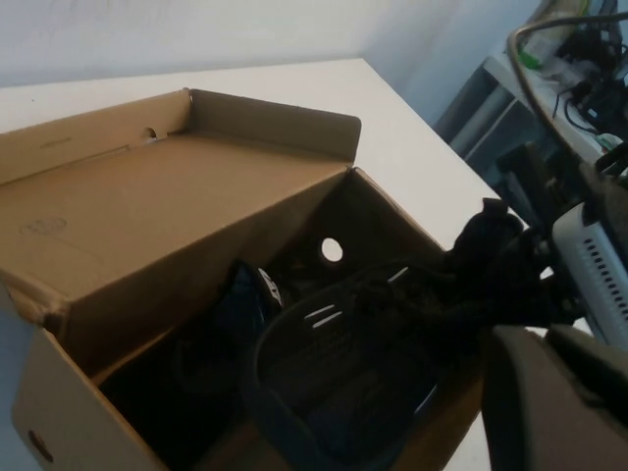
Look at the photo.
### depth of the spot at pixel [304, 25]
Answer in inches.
It's roughly 33.0 in from the lens.

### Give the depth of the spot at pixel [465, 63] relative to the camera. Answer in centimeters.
It's 129.7 cm away.

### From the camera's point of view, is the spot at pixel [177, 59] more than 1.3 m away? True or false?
false

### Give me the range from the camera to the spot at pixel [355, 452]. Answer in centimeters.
That's 25.2 cm.

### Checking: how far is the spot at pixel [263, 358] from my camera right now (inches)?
Maybe 11.1 in.

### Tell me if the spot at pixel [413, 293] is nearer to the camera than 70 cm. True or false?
true

